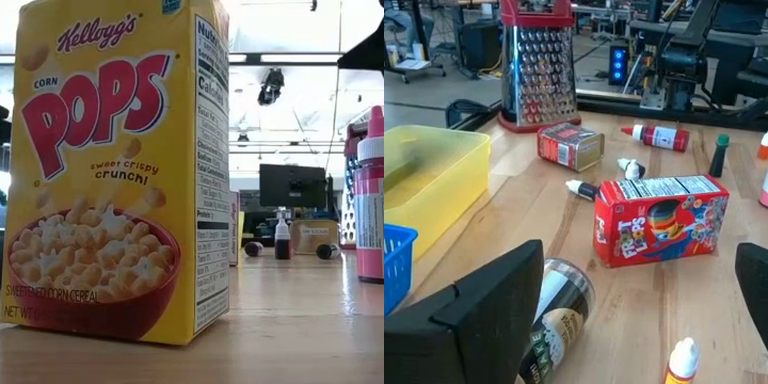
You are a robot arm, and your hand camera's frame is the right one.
sideways offset the jar seen at (549,319) vs gripper
Reply in plain English.
=> From here, 47 millimeters left.
How far is the jar seen at (549,319) beyond where the jaws currently end, along the gripper axis? Reply in plain English.
=> About 77 millimeters, forward only.
how much further does the gripper need to advance to be level with the red box seen at (660,218)
Reply in plain English.
=> 178 millimeters more.
